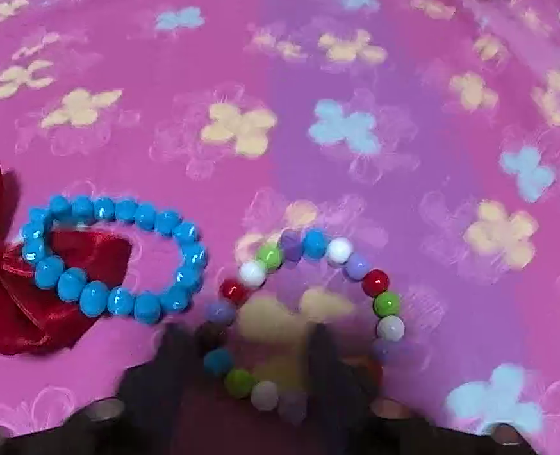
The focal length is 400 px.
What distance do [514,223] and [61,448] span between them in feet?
0.65

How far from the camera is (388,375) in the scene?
12.5 centimetres

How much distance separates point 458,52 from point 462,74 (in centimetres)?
3.7

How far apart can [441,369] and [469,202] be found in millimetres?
85

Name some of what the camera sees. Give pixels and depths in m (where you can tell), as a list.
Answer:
- bedspread (299,50): 0.236 m
- mixed-colour bead bracelet (386,304)
- blue bead bracelet (113,256)

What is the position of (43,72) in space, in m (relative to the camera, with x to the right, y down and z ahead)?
(-0.152, -0.104, 0.210)

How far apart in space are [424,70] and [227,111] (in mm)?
142

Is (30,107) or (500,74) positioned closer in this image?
(30,107)

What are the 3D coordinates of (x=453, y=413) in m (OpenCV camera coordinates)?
(0.063, 0.064, 0.118)

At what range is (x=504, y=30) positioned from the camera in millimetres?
309

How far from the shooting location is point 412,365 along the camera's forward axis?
12.8 centimetres

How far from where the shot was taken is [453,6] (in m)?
0.33

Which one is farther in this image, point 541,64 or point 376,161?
point 541,64

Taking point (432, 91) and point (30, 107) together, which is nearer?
point (30, 107)

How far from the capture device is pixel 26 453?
60 millimetres

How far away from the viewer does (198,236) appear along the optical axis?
0.490ft

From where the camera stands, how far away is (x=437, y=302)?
14.3cm

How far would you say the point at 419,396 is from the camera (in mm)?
122
